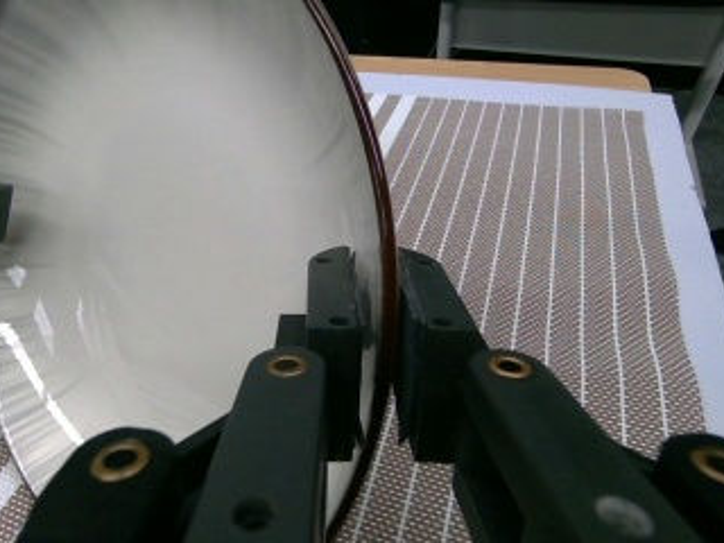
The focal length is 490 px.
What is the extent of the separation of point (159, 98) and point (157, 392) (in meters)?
0.09

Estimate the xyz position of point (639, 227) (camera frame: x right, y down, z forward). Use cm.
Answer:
(13.5, -2.2, 24.9)

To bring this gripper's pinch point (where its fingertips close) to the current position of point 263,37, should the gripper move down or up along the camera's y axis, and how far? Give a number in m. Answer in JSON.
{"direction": "up", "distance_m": 0.055}

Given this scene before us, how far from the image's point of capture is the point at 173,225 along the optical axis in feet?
0.51

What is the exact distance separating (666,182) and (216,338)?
10.06 inches

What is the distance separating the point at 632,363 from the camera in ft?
0.63

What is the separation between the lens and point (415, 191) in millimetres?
279

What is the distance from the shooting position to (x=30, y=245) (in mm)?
174

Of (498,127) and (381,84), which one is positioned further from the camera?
(381,84)

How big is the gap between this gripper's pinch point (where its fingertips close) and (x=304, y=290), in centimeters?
2.1

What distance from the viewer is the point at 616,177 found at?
281mm

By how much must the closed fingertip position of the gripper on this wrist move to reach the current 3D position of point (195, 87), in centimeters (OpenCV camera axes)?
(-4.5, -5.5, 1.4)

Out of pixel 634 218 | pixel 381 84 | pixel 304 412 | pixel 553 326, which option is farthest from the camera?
pixel 381 84

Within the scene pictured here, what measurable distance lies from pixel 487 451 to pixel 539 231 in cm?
19.9

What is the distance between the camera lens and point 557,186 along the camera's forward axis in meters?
0.28

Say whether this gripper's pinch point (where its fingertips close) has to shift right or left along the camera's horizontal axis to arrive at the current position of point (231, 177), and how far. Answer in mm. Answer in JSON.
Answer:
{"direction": "left", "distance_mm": 37}

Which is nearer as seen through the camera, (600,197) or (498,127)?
(600,197)

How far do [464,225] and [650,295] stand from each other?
8.7 cm

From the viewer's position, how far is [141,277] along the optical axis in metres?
0.16

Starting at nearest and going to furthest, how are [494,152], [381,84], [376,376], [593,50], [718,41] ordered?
[376,376] → [494,152] → [381,84] → [718,41] → [593,50]

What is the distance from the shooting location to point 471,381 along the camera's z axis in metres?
0.07

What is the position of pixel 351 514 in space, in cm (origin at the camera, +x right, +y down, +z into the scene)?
(-0.3, 7.6, 15.3)

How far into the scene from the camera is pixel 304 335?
0.279ft

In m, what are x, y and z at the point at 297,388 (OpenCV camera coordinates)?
(-0.009, 0.016, 0.065)

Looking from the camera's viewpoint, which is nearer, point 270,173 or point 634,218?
point 270,173

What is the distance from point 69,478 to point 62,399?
13.9 centimetres

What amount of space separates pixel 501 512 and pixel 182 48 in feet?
0.40
